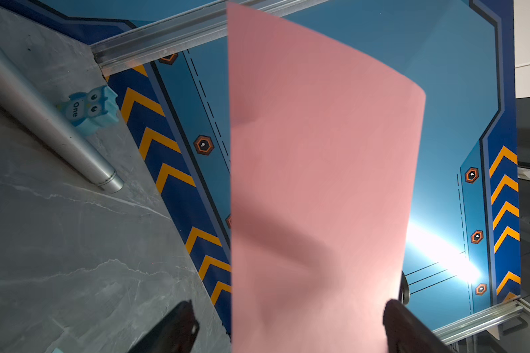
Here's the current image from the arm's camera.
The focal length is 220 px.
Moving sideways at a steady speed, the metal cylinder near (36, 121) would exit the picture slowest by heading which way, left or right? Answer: Right
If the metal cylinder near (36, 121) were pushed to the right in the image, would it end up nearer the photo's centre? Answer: Yes
